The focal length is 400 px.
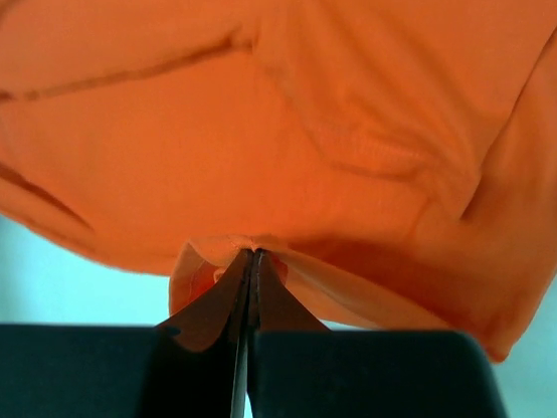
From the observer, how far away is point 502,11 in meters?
0.204

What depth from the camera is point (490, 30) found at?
0.208m

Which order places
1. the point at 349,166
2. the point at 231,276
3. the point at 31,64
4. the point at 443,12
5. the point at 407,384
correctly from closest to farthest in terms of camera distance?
the point at 407,384 → the point at 231,276 → the point at 443,12 → the point at 349,166 → the point at 31,64

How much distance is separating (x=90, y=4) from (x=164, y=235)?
0.702 feet

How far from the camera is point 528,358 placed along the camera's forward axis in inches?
8.75

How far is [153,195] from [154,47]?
0.402 feet

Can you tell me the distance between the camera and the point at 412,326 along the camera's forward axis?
227 millimetres

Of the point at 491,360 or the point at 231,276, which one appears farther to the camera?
the point at 491,360

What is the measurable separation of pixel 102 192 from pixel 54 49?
0.146 m

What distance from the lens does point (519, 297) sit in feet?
0.717

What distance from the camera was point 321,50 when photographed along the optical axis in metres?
0.250

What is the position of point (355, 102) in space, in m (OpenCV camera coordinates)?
(0.048, -0.066, 0.246)

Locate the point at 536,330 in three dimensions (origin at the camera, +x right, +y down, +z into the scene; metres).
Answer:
(0.143, 0.067, 0.218)

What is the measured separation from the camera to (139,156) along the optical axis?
1.140ft

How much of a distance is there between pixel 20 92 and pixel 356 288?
40.8cm

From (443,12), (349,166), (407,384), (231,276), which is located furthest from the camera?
(349,166)

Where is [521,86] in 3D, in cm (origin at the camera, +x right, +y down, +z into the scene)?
(12.6, -6.3, 20.5)

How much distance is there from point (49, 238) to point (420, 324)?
0.383 metres

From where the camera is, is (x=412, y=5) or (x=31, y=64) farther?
(x=31, y=64)

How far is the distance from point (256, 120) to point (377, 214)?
0.108 m

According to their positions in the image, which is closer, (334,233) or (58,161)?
(334,233)

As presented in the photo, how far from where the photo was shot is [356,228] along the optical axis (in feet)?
0.853

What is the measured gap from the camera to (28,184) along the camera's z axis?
430mm
